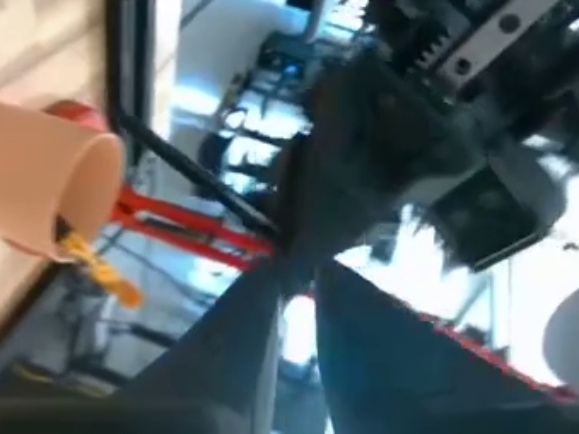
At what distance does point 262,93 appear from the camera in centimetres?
491.2

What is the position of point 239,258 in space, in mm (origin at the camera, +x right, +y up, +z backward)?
(-46, -38, -510)

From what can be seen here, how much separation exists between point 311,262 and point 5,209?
18.3 centimetres

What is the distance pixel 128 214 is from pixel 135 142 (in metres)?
0.174

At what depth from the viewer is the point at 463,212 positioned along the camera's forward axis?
25.4 centimetres

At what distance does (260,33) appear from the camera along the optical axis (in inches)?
193.66

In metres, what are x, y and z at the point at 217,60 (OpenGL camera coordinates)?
(-0.517, 1.119, -3.912)

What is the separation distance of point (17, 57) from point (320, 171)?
1.058 ft

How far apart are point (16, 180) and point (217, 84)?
4035mm

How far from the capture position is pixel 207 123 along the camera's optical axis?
14.069ft

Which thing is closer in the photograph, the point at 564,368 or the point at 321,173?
the point at 321,173

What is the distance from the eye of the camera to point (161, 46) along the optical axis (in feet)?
2.112

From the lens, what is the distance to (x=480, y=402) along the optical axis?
58 mm

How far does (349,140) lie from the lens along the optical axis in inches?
7.48

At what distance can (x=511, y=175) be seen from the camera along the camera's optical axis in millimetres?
243

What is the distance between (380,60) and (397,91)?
12mm

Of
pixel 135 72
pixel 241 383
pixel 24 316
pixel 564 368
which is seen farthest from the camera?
pixel 135 72

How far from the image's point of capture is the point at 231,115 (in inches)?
186.62

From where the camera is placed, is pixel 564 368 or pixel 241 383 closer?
pixel 241 383

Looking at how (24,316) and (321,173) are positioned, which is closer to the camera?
(321,173)

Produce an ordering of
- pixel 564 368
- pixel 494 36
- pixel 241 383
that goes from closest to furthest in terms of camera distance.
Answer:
1. pixel 241 383
2. pixel 494 36
3. pixel 564 368

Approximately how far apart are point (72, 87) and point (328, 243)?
401 mm

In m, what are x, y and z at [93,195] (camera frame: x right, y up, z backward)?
(-0.119, 0.013, -0.328)
